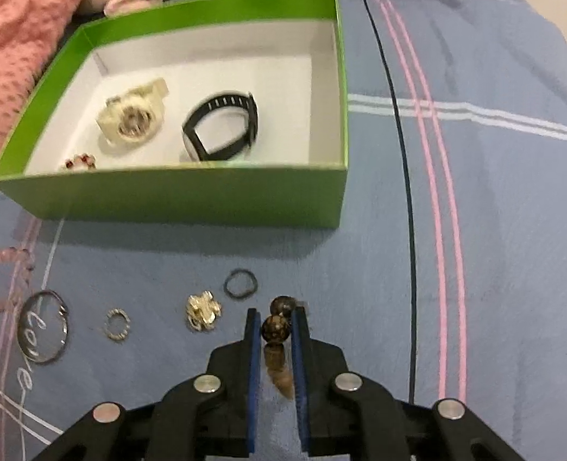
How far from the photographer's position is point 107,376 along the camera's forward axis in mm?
194

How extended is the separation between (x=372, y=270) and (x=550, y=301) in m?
0.15

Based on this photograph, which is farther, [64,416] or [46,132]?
[46,132]

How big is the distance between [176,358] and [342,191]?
147mm

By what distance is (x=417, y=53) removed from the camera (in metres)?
0.30

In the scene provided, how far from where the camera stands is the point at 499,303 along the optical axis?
7.60 inches

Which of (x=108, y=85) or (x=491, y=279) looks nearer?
(x=491, y=279)

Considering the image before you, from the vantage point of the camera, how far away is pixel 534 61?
29.4 cm

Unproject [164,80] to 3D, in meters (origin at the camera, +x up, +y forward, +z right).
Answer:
(0.158, 0.310, -0.125)

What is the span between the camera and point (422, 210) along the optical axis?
0.747 feet

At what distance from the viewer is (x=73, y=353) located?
202 millimetres

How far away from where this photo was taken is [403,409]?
0.07m

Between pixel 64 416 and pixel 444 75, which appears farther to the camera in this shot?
pixel 444 75

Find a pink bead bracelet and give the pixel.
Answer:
(7, 279)

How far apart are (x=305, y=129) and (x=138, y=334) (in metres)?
0.20

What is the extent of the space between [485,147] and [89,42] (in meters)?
0.42

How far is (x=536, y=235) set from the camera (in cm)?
21.0

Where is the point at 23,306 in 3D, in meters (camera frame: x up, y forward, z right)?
(-0.066, 0.220, -0.226)
